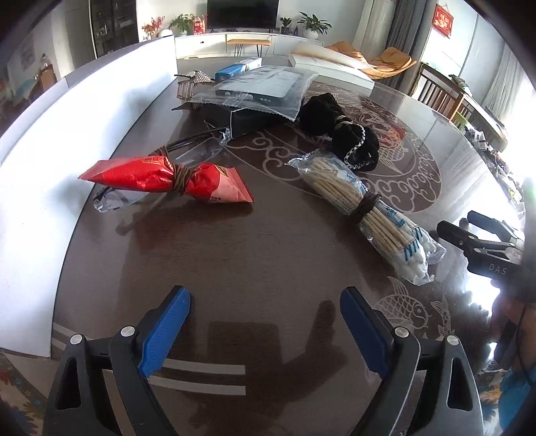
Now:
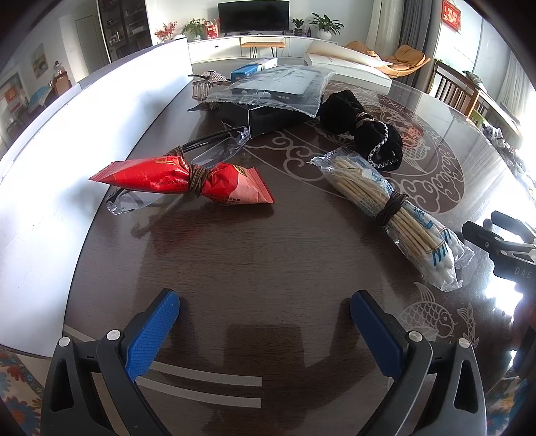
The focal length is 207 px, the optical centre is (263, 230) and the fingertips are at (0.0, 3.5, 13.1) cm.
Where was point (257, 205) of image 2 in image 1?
[237, 204]
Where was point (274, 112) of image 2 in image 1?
[256, 114]
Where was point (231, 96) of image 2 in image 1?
[215, 98]
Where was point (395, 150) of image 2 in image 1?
[371, 152]
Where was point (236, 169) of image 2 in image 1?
[217, 169]
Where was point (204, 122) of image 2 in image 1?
[187, 121]
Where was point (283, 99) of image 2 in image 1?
[265, 102]
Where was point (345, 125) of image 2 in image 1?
[324, 127]
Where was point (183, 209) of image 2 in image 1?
[166, 207]
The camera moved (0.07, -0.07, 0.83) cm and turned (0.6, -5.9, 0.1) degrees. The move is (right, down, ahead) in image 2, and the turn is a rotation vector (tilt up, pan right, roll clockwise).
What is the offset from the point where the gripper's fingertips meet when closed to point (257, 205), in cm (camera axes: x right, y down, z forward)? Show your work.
Same point in image 1: (237, 204)
Lens distortion: small
With the camera's turn undone = (237, 204) rotated by (-0.6, 5.9, -0.1) degrees = (258, 206)
Parallax in x = 258 - 257 = 1 px, too small to triangulate
Depth by eye ≈ 15.2 cm
Right of the camera = (x - centre x) × depth / focal length = (257 - 263) × 15.2 / 207 = -0.4 cm
Down from the camera = (y - centre y) × depth / focal length = (205 - 230) × 15.2 / 207 = -1.8 cm
From the fingertips = (right, down, depth) - fingertips = (-0.4, -1.8, 15.2) - (0.0, 3.5, 13.1) = (-0.4, -5.3, 2.1) cm
Between the fingers? no
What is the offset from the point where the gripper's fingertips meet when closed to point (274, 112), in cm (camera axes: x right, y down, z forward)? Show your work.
Same point in image 1: (256, 114)
Lens distortion: too large to triangulate
Depth by eye ≈ 18.4 cm
Right of the camera ≈ 1.2 cm
Down from the camera ≈ -11.9 cm
From the fingertips = (right, down, depth) - fingertips = (1.2, -11.9, 18.4) - (0.0, 3.5, 13.1) = (1.2, -15.4, 5.3) cm
Between the fingers? no
